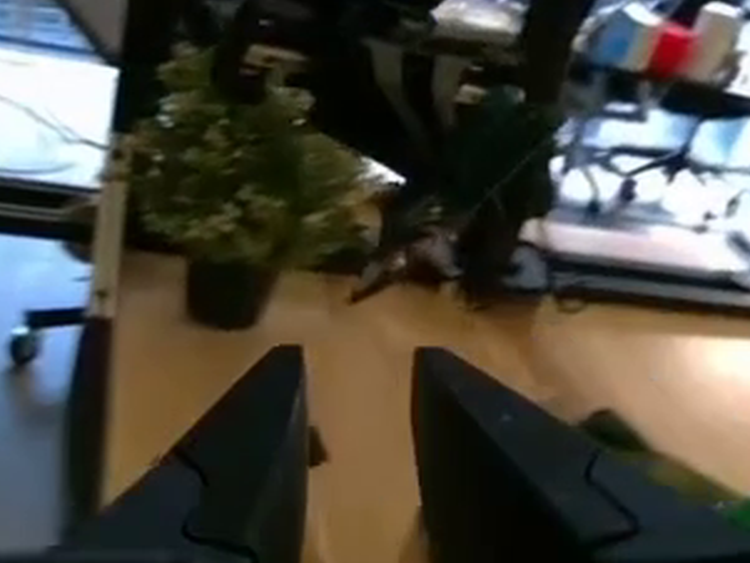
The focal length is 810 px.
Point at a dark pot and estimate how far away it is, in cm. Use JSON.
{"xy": [225, 285], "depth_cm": 61.2}
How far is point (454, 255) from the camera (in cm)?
78.4
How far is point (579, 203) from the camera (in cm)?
357.4
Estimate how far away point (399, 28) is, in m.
0.419
